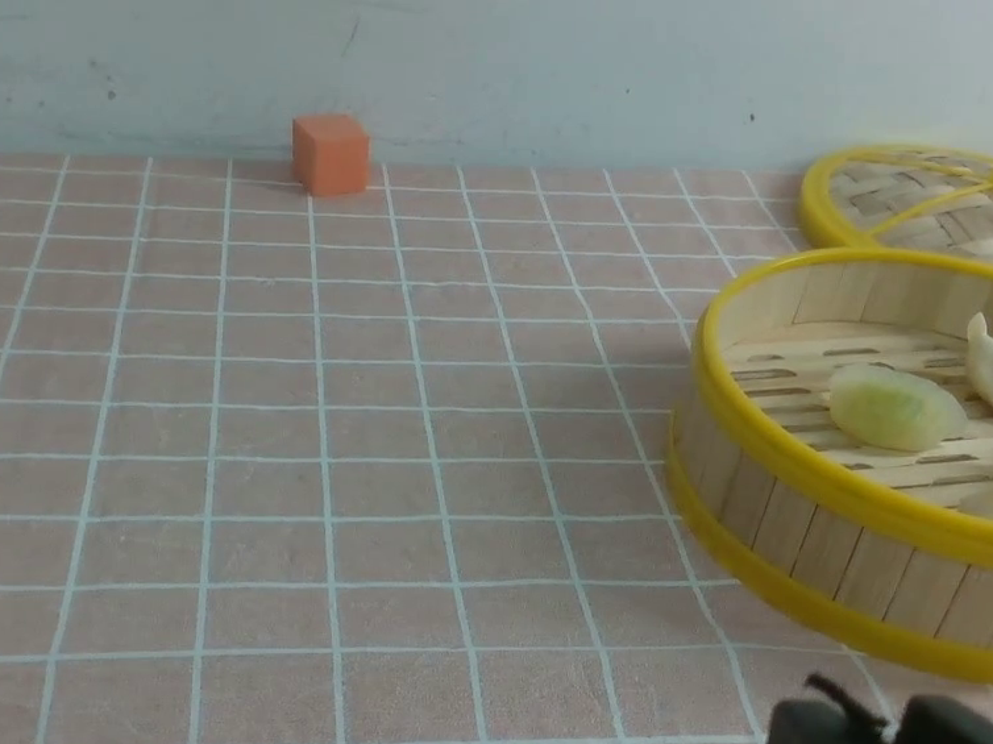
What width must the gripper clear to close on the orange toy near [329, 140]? I'd say 1.7 inches.
